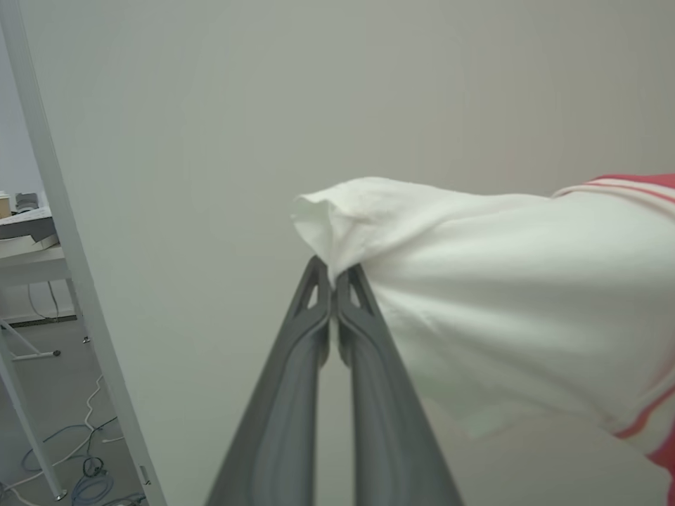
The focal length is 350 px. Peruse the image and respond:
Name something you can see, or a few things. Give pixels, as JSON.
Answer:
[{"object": "garment", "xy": [538, 301]}]

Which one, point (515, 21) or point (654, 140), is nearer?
point (515, 21)

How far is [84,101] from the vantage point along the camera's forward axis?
11.86 inches

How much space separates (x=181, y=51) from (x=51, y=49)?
12.5 centimetres

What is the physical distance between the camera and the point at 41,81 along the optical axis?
296 millimetres

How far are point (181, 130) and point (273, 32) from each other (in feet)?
0.410

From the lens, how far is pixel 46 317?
213.2cm

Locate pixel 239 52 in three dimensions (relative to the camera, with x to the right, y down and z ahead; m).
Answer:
(-0.089, -0.183, 0.298)

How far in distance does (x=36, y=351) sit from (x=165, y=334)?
2.276 metres

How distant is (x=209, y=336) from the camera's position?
39.2cm

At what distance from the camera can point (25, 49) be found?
28.7 centimetres

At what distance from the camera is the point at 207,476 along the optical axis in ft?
1.459

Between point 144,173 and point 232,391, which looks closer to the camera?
point 144,173

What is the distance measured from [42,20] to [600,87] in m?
0.522

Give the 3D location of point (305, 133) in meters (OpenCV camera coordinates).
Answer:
(-0.031, -0.115, 0.325)

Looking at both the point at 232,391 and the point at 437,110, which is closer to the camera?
the point at 437,110

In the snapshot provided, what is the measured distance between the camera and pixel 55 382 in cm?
158.3

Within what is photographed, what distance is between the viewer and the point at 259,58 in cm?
30.1
